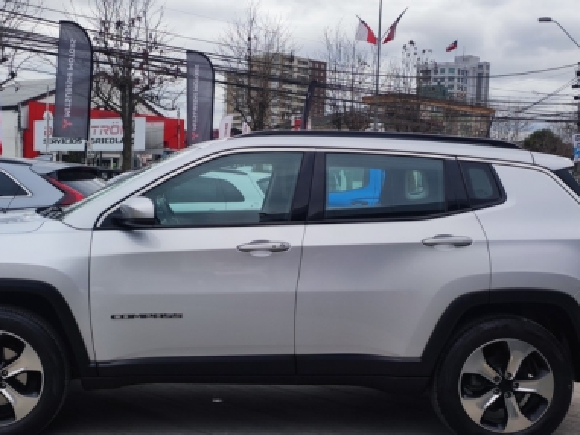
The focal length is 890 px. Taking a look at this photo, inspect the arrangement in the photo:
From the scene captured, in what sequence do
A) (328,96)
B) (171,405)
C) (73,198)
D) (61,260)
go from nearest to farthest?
(61,260) < (171,405) < (73,198) < (328,96)

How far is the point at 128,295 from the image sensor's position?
4.70 metres

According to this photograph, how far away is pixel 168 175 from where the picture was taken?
492cm

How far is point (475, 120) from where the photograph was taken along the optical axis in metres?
44.2

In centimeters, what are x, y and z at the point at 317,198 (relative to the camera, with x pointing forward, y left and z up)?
(492, -15, 10)

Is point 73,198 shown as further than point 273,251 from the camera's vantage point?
Yes

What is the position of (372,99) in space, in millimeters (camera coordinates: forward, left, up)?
(35703, -3197, 4621)

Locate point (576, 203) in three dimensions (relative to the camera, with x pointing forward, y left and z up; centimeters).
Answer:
(511, -159, 8)

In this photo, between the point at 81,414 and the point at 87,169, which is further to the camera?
the point at 87,169

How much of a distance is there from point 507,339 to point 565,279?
0.45m

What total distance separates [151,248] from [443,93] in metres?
37.3

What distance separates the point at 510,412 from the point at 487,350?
1.19 ft

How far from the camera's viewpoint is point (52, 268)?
4.68 m

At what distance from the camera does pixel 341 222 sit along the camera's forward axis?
487cm

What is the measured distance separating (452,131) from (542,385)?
3733 centimetres

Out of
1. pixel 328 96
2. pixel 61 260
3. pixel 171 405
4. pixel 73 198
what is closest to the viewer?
pixel 61 260

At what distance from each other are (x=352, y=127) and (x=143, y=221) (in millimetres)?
32561

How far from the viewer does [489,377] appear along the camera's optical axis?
4.87 m

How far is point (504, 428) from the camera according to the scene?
4902 millimetres

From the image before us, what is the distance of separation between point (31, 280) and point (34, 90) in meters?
67.1

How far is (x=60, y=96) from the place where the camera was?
73.4 ft

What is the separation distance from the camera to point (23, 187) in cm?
928
